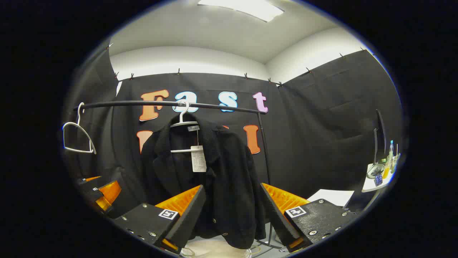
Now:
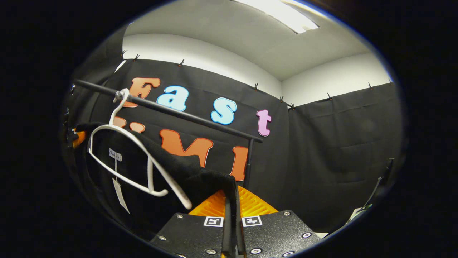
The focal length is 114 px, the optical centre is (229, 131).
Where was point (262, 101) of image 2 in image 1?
[254, 86]
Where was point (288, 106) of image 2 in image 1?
[277, 84]
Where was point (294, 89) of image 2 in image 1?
[278, 69]
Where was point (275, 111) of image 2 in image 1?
[267, 91]
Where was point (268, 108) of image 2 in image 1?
[261, 90]
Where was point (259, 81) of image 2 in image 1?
[247, 70]
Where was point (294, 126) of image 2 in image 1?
[287, 100]
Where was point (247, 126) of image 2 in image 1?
[249, 108]
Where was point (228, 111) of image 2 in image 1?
[231, 101]
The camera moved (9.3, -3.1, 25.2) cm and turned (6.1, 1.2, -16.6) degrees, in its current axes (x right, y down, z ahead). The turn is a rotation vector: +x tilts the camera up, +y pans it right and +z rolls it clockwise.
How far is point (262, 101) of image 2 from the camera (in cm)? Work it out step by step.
Same point in image 1: (254, 86)
Lens distortion: too large to triangulate
Estimated depth ≈ 115.4 cm
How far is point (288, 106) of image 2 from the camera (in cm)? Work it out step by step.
Same point in image 1: (277, 84)
Lens distortion: too large to triangulate
Estimated depth ≈ 138.9 cm
